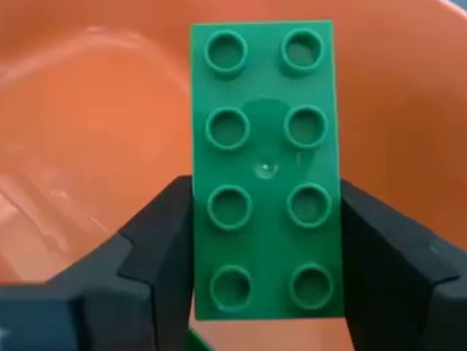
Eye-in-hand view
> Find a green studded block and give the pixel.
<264, 150>
